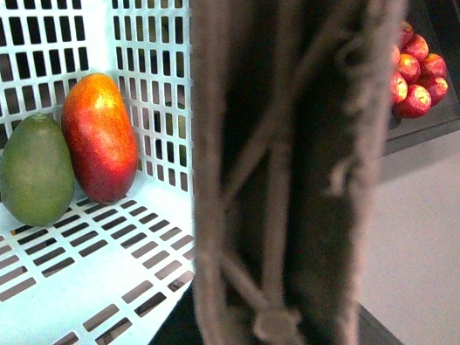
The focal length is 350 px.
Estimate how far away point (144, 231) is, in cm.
29.0
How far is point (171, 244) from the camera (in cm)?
27.8
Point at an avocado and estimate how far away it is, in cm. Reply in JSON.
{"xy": [36, 169], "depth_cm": 26.3}
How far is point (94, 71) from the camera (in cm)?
32.4
